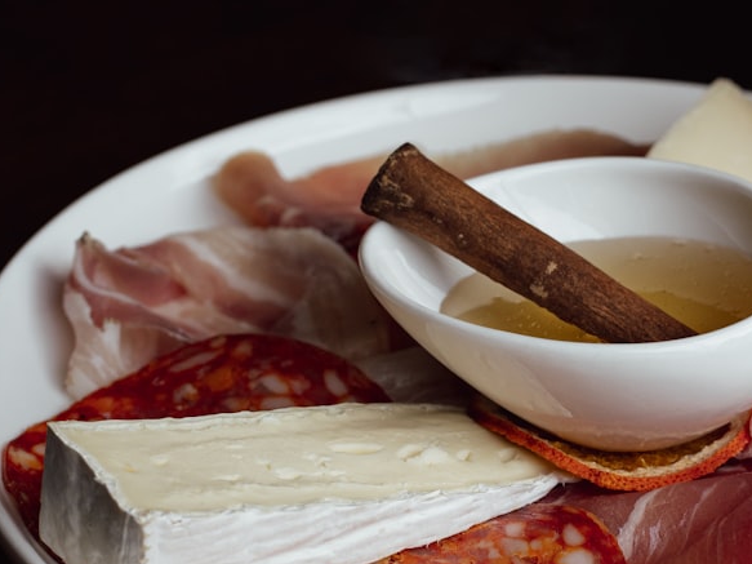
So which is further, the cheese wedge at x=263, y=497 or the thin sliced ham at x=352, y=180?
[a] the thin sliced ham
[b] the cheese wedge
a

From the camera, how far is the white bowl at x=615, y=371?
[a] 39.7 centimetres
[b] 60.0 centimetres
a

